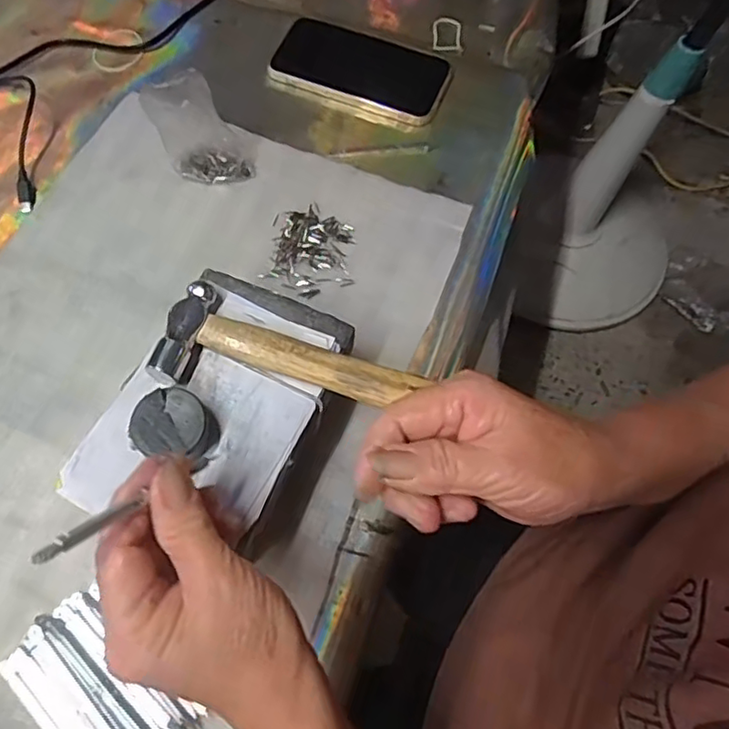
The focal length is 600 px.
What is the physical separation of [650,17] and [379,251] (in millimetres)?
1090

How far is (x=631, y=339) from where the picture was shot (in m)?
1.032

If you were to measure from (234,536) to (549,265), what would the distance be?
85.6cm

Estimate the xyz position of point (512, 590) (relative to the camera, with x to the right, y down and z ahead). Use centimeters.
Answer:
(8.2, 12.8, 36.7)

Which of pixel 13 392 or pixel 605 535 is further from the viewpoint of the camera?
pixel 13 392

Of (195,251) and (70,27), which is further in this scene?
(70,27)

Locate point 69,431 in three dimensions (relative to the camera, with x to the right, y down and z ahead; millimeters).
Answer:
(-188, 42, 365)

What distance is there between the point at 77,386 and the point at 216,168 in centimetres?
19.6

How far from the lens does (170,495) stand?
0.237 meters

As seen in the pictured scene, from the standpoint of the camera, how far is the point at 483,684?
0.356m

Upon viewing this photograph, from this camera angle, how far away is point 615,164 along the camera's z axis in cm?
89.7

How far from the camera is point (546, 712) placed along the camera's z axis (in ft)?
1.007

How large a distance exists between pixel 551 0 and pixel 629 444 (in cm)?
50.7

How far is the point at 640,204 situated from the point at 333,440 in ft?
3.045

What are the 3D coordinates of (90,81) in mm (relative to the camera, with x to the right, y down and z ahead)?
(-236, -244, 478)

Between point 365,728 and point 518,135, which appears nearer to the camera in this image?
point 365,728

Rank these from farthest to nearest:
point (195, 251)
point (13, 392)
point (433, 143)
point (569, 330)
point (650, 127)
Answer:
point (569, 330) > point (650, 127) > point (433, 143) > point (195, 251) > point (13, 392)

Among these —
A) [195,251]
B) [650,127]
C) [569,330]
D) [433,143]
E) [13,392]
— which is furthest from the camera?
[569,330]

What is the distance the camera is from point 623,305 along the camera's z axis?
1037mm

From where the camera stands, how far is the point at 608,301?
40.64 inches

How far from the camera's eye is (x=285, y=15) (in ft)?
1.727

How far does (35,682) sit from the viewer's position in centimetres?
31.2

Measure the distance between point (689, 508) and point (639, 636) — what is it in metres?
0.059
